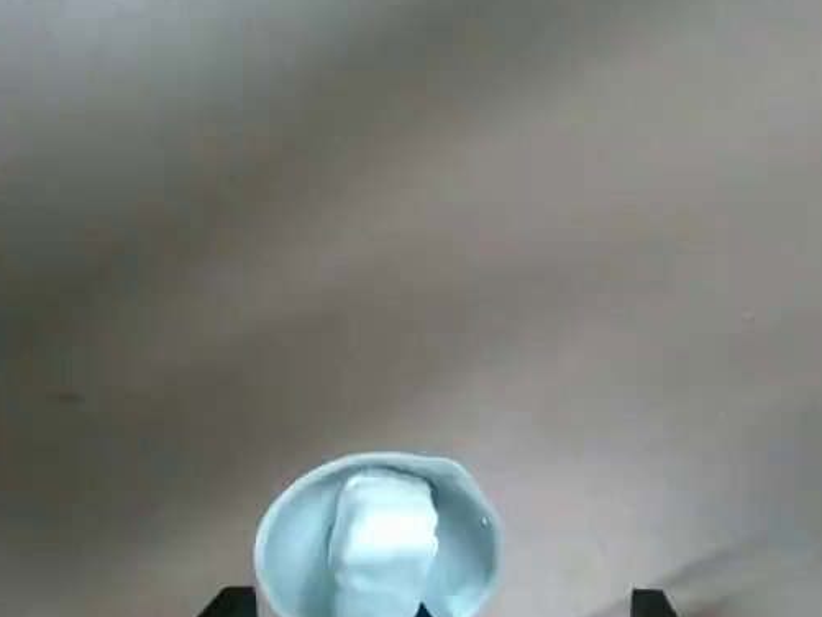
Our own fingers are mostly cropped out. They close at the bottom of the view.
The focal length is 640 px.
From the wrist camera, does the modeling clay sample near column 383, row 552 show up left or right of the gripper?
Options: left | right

left

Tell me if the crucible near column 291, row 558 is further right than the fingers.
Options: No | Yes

No

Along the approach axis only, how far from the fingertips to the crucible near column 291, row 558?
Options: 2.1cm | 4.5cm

4.5cm

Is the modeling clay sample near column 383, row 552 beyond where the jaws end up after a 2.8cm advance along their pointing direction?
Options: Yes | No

Yes

